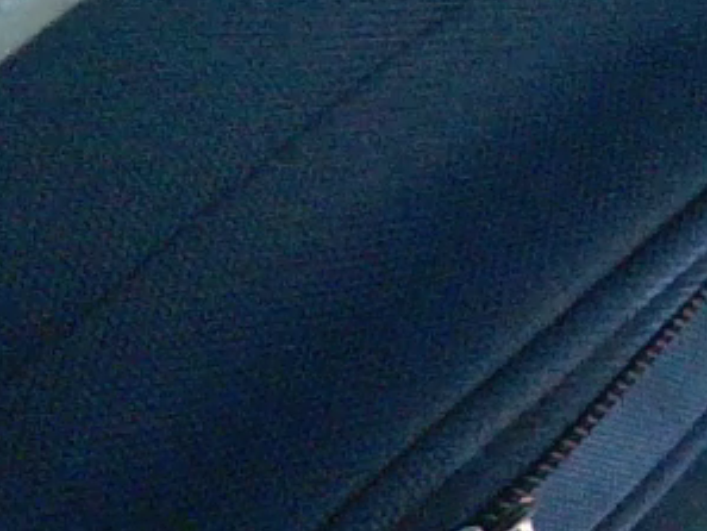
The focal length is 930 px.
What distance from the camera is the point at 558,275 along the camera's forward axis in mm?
90

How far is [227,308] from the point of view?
82 millimetres

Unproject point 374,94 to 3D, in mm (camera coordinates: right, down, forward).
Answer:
(2, -16, 87)

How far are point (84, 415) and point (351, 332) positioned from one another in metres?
0.024

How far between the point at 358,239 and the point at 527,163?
0.064 feet

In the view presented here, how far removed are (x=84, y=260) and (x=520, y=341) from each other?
0.040m

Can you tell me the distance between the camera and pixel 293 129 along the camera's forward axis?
85 millimetres

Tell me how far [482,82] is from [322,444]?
38mm

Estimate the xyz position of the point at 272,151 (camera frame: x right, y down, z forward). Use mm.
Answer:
(-7, -10, 84)

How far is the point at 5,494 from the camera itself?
7.7 centimetres

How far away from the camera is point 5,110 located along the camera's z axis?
79 mm

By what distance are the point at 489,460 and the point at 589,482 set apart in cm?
2.3

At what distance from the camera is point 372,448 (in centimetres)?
8.4

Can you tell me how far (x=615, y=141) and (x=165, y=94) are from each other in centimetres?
4.4

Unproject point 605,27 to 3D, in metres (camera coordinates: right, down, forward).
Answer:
(0.026, -0.025, 0.095)

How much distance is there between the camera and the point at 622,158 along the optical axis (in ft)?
0.305

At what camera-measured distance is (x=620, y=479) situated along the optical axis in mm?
111

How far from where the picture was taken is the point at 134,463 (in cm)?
8.0
